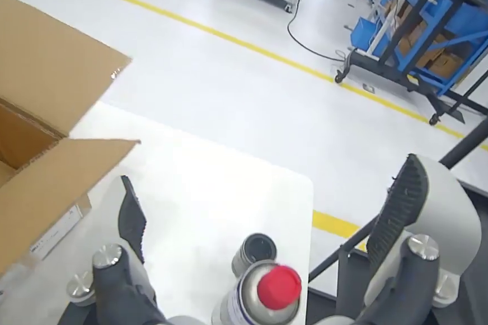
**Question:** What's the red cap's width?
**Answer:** about 4.0cm

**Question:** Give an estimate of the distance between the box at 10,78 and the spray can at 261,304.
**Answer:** about 36.3cm

